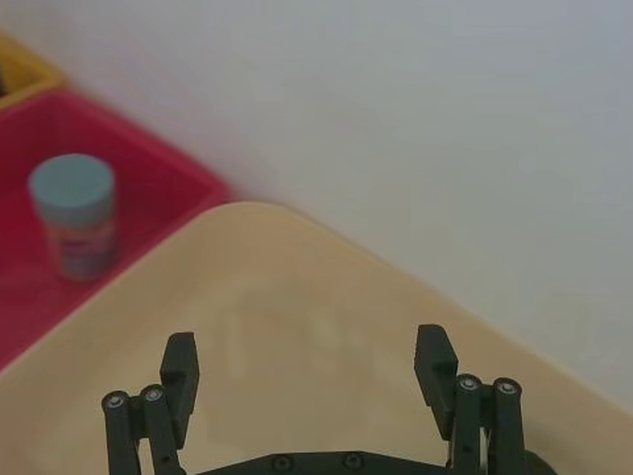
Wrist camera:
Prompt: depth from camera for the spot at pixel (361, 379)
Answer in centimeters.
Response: about 35.3 cm

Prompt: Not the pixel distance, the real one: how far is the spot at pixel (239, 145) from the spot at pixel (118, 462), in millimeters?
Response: about 263 mm

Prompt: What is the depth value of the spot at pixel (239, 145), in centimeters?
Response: about 36.1 cm

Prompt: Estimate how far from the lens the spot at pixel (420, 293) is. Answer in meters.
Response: about 0.325 m

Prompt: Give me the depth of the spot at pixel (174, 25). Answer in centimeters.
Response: about 33.4 cm

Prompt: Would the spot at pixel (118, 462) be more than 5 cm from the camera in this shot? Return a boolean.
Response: true

